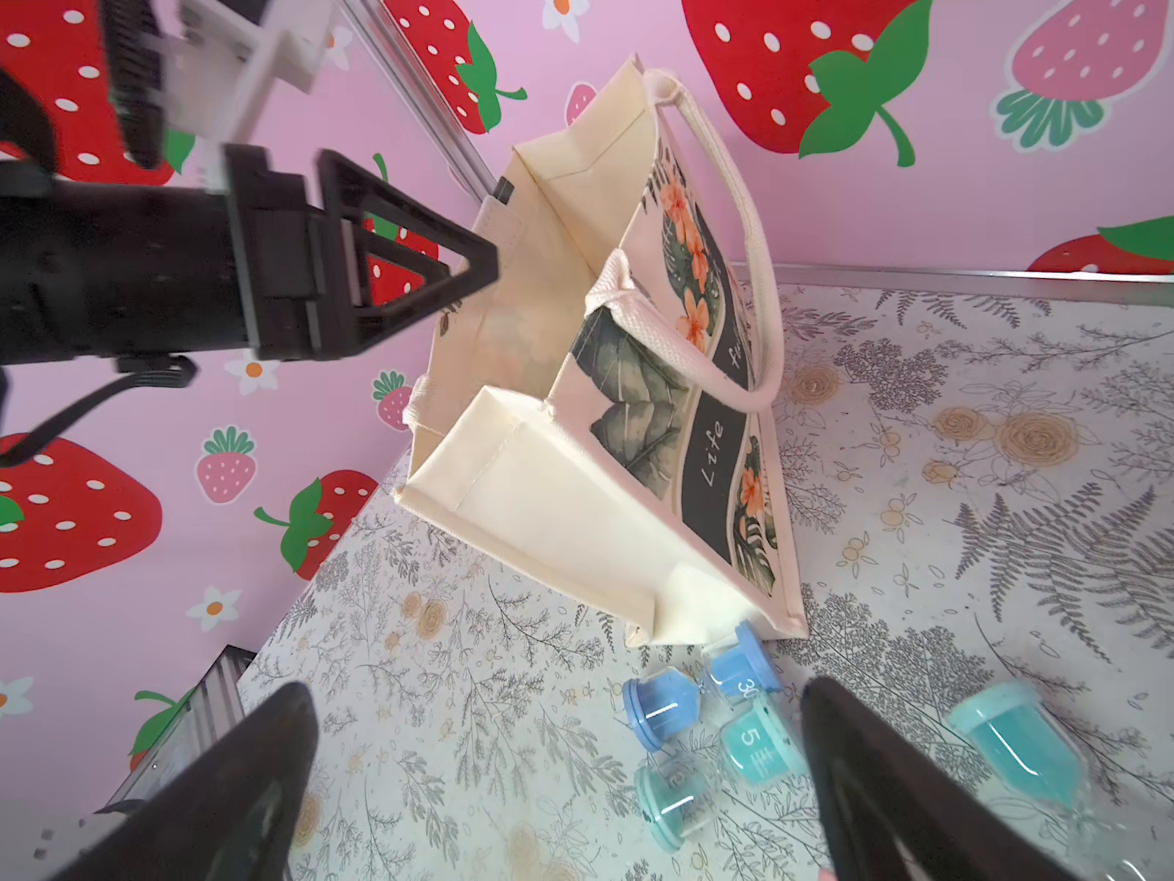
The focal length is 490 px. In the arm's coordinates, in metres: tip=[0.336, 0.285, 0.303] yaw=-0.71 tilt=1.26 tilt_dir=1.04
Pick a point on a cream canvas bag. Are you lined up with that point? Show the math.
Cream canvas bag: at (595, 448)
Spot straight below the gripper: (812, 855)
Offset right in the image ≈ -0.014 m
Offset up in the image ≈ 0.113 m
Image right, in the arm's axes = (cos(yaw), sin(yaw)) = (cos(-0.71), sin(-0.71)) = (0.758, -0.652)
Image up, in the arm's axes = (-sin(yaw), cos(yaw)) = (0.652, 0.758)
Move = offset right × image right + offset up × image up = -0.014 × (0.758, -0.652) + 0.113 × (0.652, 0.758) = (0.063, 0.095) m
Target = tip + move = (0.336, 0.285) + (0.063, 0.095) = (0.399, 0.380) m
Distance to move = √(0.063² + 0.095²) = 0.114 m
Lined up (within 0.02 m)? 0.114 ≥ 0.02, so no
